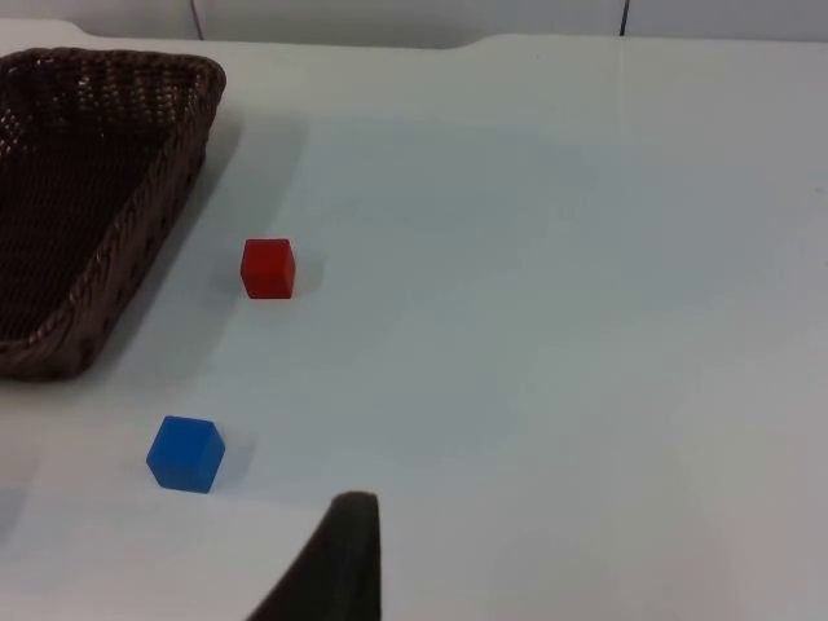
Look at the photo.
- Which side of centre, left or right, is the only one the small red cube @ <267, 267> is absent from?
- Right
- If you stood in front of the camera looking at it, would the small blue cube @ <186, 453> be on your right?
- Yes
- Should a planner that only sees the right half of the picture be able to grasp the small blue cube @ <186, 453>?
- No
